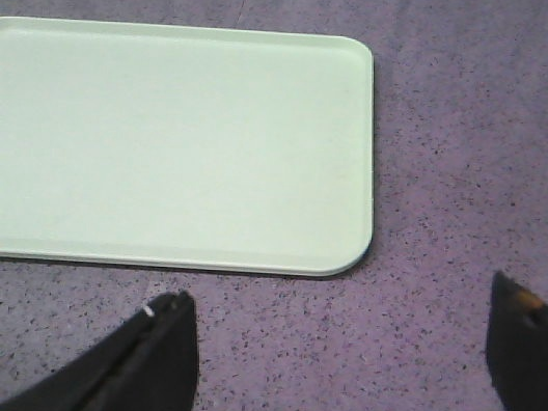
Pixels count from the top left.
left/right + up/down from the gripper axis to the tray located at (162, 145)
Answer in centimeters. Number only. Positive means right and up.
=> [-12.9, -3.5]
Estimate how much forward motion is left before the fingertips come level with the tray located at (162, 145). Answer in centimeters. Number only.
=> 27.0
